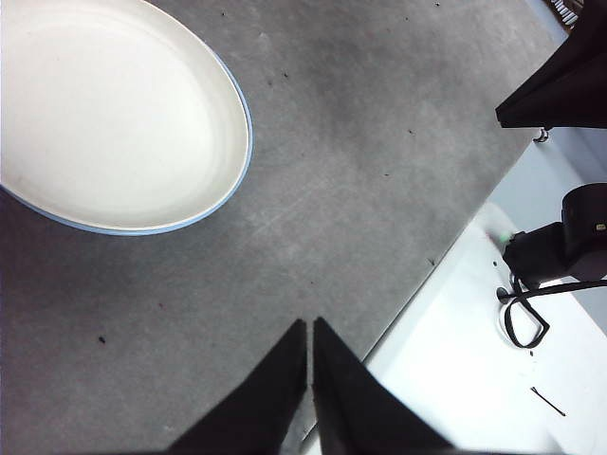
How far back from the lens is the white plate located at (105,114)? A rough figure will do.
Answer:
It's about 320 mm away.
